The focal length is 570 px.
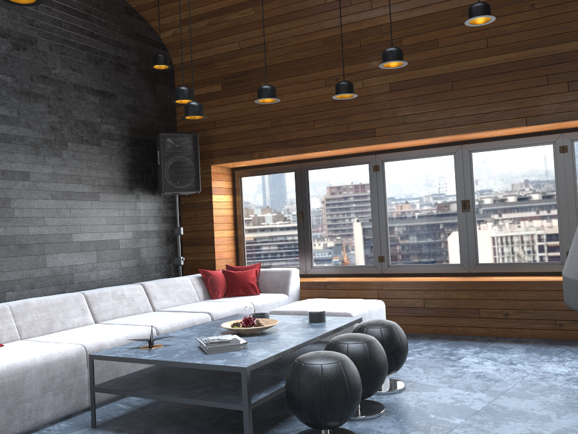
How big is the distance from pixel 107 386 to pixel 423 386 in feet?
6.76

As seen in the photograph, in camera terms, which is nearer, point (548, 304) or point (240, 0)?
point (548, 304)

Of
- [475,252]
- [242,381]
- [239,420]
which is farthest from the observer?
[475,252]

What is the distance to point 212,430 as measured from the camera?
10.6 ft

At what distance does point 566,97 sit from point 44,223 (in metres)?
4.97

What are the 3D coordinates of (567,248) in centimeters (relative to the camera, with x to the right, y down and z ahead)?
(269, 30, 552)

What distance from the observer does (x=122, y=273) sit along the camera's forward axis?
20.7 ft

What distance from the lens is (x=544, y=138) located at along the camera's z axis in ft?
18.4

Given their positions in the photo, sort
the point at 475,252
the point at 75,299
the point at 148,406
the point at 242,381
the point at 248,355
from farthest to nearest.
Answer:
the point at 475,252 → the point at 75,299 → the point at 148,406 → the point at 248,355 → the point at 242,381

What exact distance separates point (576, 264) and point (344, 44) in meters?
5.00

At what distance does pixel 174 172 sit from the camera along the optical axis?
6.50 m

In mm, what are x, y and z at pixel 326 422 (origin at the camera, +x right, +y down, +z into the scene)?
(186, 1013, 2828)

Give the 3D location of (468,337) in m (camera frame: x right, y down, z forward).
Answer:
(1.71, 1.15, 5.45)

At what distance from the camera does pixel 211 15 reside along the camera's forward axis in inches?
259

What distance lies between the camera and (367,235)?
21.4ft

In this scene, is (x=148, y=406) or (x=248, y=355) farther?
(x=148, y=406)

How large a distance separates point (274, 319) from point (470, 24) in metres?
2.61

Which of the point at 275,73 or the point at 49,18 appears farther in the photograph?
the point at 275,73

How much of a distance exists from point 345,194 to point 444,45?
6.46ft

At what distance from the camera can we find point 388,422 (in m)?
3.22

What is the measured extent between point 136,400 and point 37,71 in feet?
11.0

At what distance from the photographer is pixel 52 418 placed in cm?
347

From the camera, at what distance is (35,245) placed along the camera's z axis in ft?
17.5
